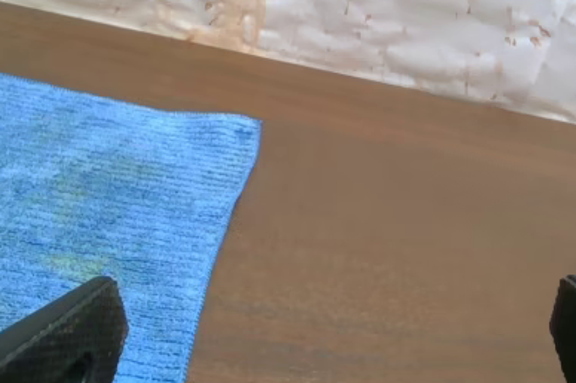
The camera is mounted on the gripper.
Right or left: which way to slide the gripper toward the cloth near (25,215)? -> Left for the cloth near (25,215).
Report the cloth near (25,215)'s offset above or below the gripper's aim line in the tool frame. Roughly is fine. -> Go 5 in down.
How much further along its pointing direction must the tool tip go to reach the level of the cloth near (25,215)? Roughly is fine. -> About 7 in, forward only.
